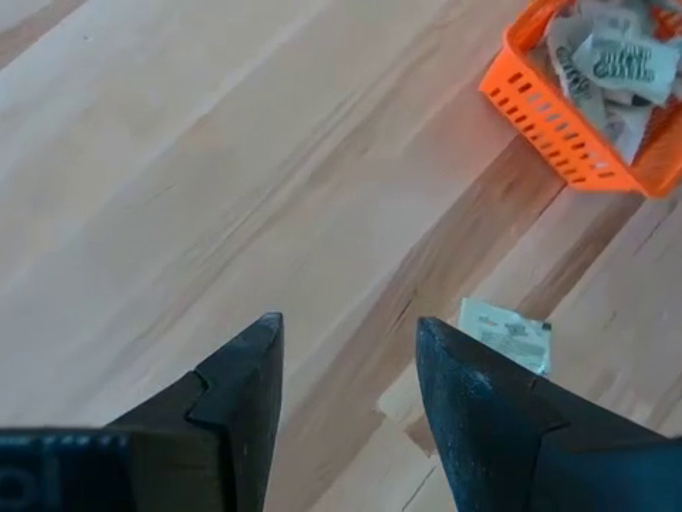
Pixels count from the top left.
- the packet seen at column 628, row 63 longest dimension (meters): 0.054
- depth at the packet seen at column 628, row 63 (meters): 0.245
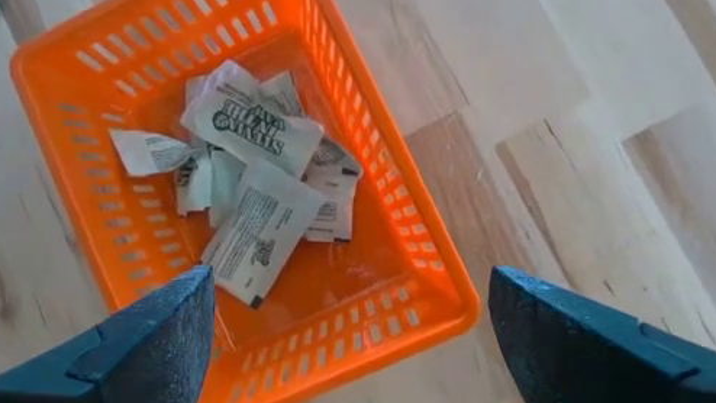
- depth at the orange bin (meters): 0.202
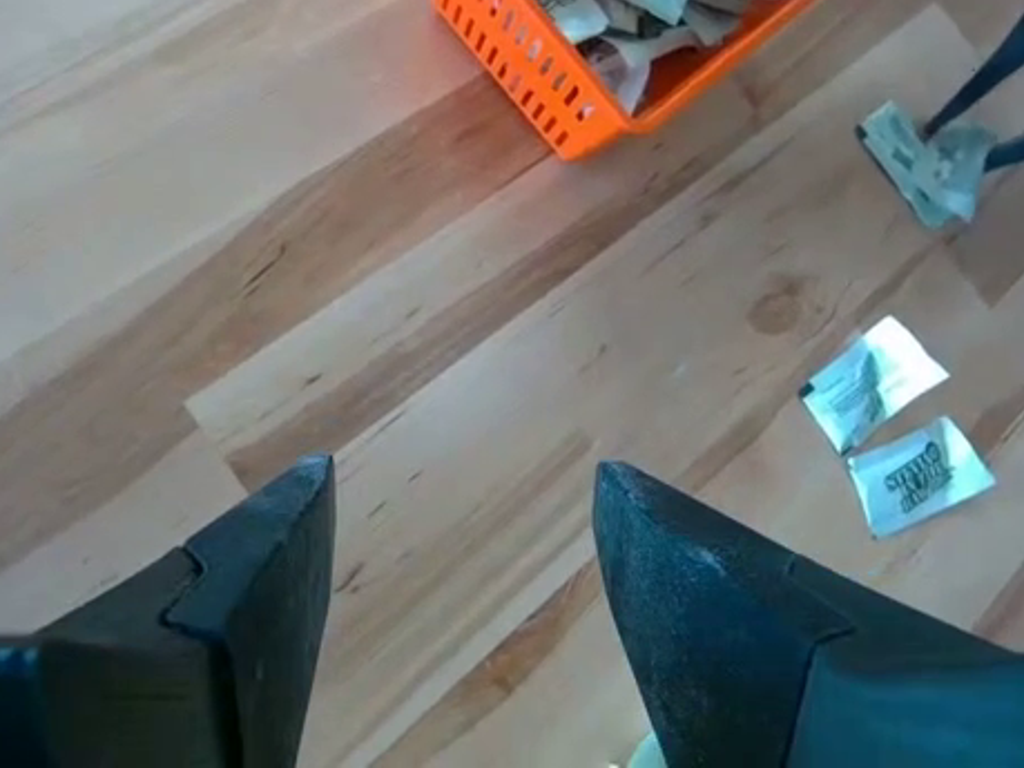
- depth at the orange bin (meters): 0.263
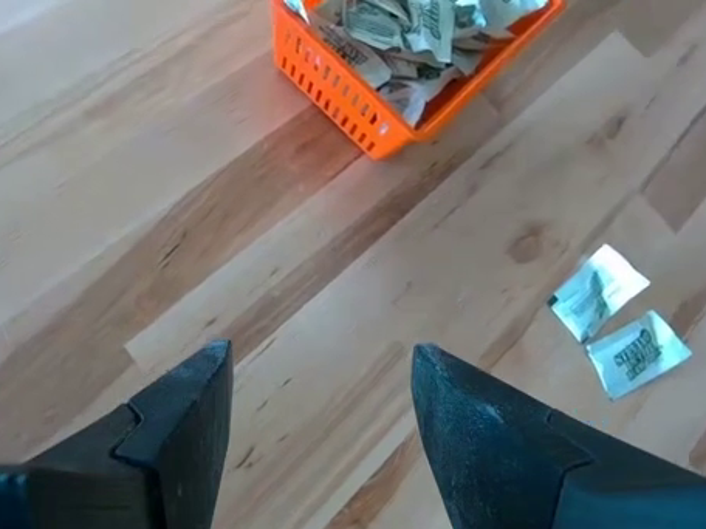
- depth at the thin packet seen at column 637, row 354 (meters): 0.307
